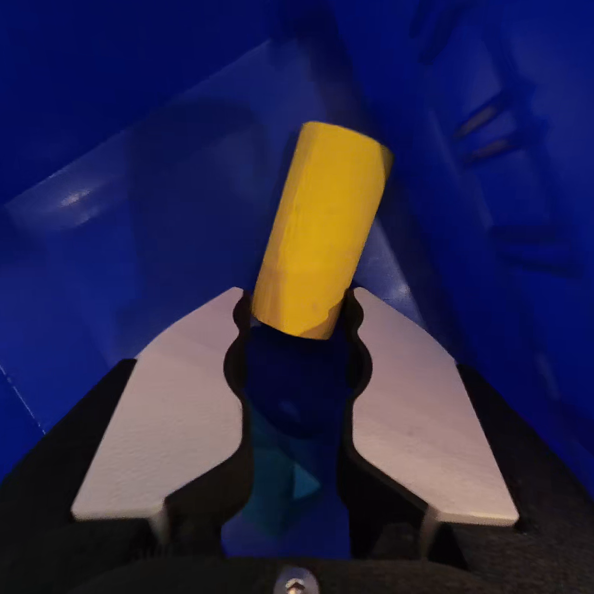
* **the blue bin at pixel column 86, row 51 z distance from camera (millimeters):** 107
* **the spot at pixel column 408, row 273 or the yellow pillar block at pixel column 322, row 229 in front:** yellow pillar block at pixel column 322, row 229
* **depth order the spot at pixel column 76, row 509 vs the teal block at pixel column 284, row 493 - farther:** teal block at pixel column 284, row 493
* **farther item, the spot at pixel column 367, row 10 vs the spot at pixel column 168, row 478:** spot at pixel column 367, row 10
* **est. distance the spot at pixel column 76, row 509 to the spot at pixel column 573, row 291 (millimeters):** 92
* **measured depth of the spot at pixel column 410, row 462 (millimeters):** 69
